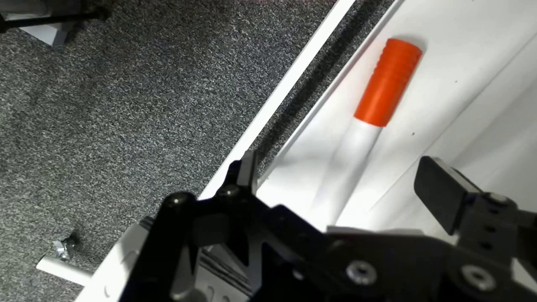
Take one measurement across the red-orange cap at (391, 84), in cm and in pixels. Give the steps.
Physical size ≈ 1.8 cm
Opposite edges: (372, 75), (404, 90)
Size in pixels = √((404 − 372)² + (90 − 75)²) = 35 px
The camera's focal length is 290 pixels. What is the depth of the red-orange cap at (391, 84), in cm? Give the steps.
Depth = focal length × physical size ÷ size in pixels = 290 × 1.8 ÷ 35 = 14.9 cm
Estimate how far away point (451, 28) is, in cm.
15.1
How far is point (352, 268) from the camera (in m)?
0.074
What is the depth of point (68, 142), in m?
0.834
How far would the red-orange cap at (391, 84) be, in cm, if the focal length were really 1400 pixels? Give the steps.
Depth = focal length × physical size ÷ size in pixels = 1400 × 1.8 ÷ 35 = 72.0 cm
